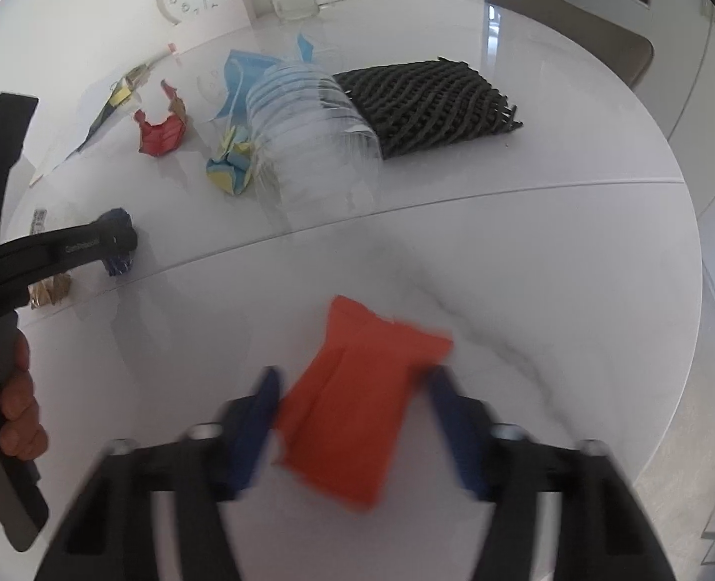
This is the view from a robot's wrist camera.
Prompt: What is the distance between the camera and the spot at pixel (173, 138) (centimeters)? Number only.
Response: 22.9

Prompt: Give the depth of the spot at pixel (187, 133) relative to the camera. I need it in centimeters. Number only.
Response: 25.2

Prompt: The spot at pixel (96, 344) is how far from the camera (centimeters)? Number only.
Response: 15.7

